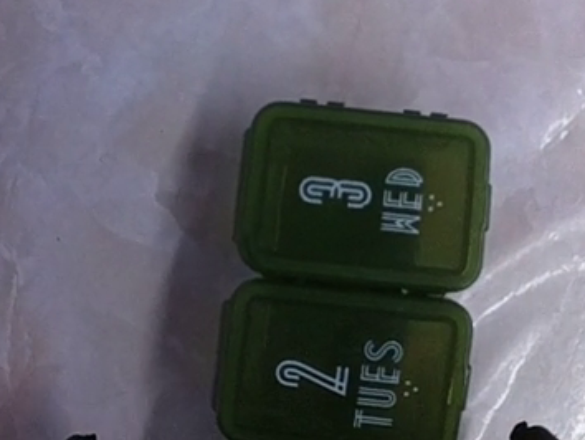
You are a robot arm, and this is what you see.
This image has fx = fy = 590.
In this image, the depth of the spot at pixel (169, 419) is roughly 0.12 m.
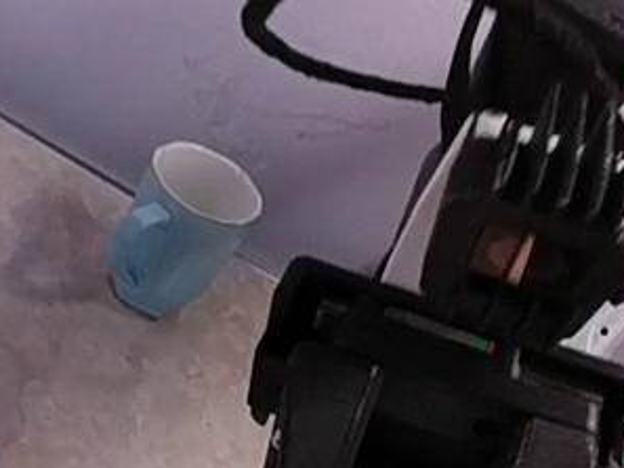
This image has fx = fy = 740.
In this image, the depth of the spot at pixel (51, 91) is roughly 0.69 m.
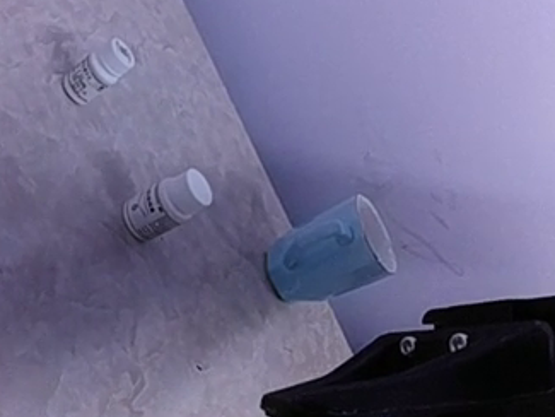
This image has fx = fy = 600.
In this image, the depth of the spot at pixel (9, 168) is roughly 0.34 m.
